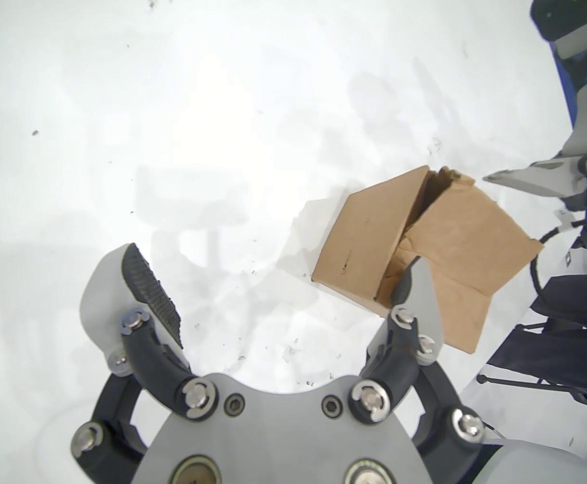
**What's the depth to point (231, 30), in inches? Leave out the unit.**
6.1

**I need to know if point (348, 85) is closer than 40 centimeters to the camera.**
Yes

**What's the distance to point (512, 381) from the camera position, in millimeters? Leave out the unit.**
1270

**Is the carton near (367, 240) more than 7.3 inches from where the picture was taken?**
No

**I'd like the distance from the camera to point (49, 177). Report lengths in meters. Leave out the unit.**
0.118

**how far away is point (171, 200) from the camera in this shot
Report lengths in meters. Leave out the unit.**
0.145

